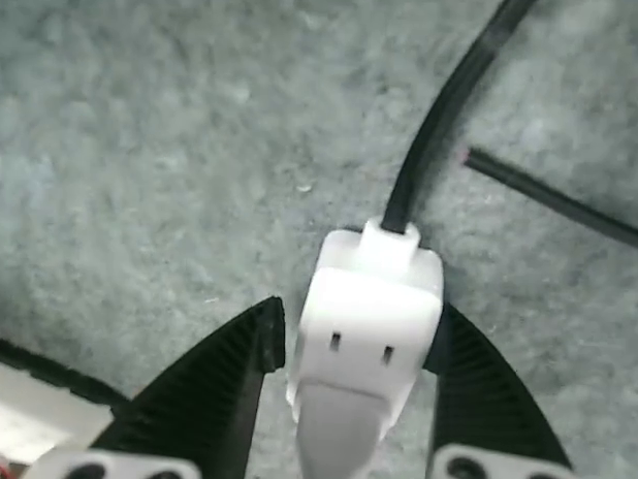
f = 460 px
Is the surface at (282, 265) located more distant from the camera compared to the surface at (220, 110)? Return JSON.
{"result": true}
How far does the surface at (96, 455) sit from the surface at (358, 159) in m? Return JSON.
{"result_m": 0.072}
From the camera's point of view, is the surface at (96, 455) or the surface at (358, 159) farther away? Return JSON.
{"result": "surface at (358, 159)"}
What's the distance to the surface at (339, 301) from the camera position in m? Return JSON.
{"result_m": 0.101}
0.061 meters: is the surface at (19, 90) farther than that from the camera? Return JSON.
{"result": true}
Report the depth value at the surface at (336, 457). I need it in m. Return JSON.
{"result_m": 0.106}
